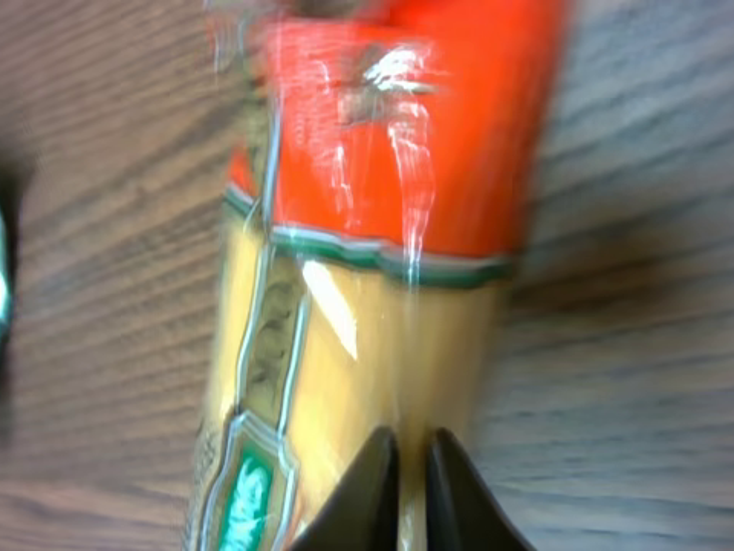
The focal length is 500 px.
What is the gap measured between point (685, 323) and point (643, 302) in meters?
0.011

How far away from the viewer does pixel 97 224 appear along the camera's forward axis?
0.183 m

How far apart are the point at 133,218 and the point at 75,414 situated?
8.4cm

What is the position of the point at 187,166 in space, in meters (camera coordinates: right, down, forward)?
(-0.057, -0.035, 0.163)

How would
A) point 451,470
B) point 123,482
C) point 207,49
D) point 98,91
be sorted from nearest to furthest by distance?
point 451,470, point 207,49, point 98,91, point 123,482

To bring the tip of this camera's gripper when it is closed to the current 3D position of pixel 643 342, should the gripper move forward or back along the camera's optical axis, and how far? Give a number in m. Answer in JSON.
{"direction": "forward", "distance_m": 0.019}

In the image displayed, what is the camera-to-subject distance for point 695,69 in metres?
0.103

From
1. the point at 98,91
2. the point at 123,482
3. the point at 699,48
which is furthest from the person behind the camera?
the point at 123,482

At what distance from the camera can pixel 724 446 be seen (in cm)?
10.9

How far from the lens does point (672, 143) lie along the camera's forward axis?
0.348ft

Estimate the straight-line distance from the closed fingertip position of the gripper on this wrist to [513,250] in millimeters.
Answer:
56

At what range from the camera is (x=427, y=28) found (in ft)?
0.349

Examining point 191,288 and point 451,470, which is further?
point 191,288

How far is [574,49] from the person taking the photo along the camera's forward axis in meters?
0.112

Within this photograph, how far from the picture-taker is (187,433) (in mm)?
178

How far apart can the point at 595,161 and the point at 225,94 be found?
0.109 m

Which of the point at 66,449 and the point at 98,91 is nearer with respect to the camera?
the point at 98,91

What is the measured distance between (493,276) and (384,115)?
4.6 cm

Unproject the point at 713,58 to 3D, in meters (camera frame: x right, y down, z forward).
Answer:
(0.076, -0.047, 0.101)

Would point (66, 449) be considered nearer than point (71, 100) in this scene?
No

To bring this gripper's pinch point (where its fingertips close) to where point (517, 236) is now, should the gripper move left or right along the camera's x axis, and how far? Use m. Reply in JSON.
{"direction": "right", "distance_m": 0.030}

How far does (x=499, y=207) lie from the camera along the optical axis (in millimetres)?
114

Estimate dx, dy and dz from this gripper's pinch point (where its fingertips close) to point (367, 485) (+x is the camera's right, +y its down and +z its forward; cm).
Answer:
(-0.8, -0.5, -2.5)

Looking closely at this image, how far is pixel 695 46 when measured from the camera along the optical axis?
102 millimetres

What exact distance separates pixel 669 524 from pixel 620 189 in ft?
0.275

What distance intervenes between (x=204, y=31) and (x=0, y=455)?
7.72 inches

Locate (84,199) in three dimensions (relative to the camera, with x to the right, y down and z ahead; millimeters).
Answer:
(-99, -27, 184)
